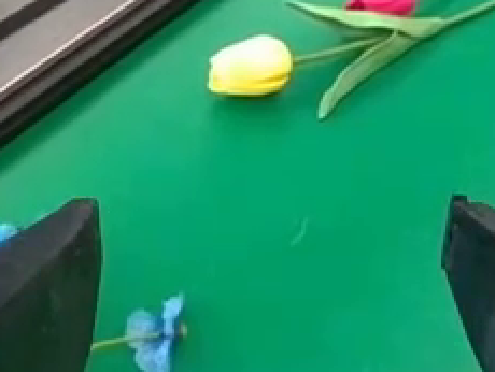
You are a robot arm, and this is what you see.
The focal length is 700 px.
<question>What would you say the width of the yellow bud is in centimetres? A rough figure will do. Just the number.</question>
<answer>3</answer>
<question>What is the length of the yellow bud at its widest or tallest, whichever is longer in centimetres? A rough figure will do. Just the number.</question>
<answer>5</answer>
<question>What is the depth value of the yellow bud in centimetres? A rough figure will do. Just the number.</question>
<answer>39</answer>
